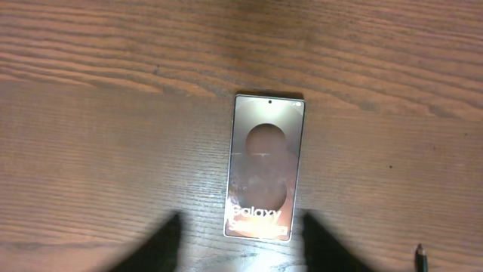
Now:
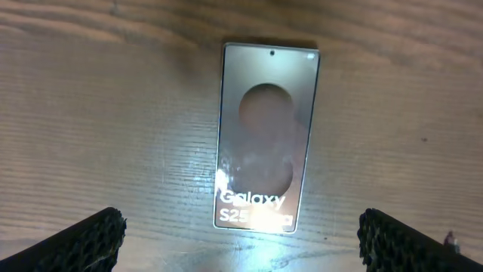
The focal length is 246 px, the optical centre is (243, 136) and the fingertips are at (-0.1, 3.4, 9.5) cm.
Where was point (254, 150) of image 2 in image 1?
[256, 173]
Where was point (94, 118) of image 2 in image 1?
[136, 147]
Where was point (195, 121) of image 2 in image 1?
[211, 150]
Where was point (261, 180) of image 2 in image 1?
[262, 197]
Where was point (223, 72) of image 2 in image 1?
[234, 115]
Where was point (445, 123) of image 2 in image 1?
[406, 154]
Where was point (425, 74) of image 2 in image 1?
[386, 117]
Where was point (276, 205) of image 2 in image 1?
[274, 218]
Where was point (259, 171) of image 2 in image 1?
[261, 191]
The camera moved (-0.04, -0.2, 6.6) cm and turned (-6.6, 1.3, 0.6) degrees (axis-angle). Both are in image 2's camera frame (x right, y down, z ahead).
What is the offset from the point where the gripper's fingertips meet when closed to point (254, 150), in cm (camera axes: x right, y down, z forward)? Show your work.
In image 1: (256, 173)
Lens distortion: small
With the camera's turn undone = (256, 173) rotated by (6.6, -1.3, -0.6) degrees = (251, 144)
Shift in y = 144 - 150 = -6 px, too small to triangulate
Depth ≈ 21.0 cm
Right of the camera = (x - centre x) × depth / focal length = (254 - 243) × 21.0 / 246 = 0.9 cm
Down from the camera = (y - centre y) × depth / focal length = (150 - 136) × 21.0 / 246 = 1.2 cm
From the fingertips = (right, down, depth) - fingertips = (0.9, 1.2, 21.0) - (-0.1, 3.4, 9.5) = (1.0, -2.2, 11.5) cm
Would closing now pinch that exact spot? no
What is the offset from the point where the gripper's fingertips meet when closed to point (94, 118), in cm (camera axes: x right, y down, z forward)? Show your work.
In image 1: (136, 147)
Lens distortion: small
With the camera's turn undone = (136, 147) rotated by (6.6, -1.3, -0.6) degrees = (129, 120)
Shift in x = 129 - 94 = 35 px
Pixels from centre = 129 - 243 = -114 px
Depth = (focal length × move right - pixels from centre × move ahead) / shift = (246 × (-0.04) - (-114) × 6.6) / 35 = (-9.84 - (-752.4)) / 35 = 742.56 / 35 = 21.2 cm
Right of the camera = (x - centre x) × depth / focal length = (94 - 243) × 21.2 / 246 = -12.8 cm
Down from the camera = (y - centre y) × depth / focal length = (118 - 136) × 21.2 / 246 = -1.6 cm
From the fingertips = (right, down, depth) - fingertips = (-12.8, -1.6, 21.2) - (-0.1, 3.4, 9.5) = (-12.7, -5.0, 11.7) cm
Would closing now pinch that exact spot? no
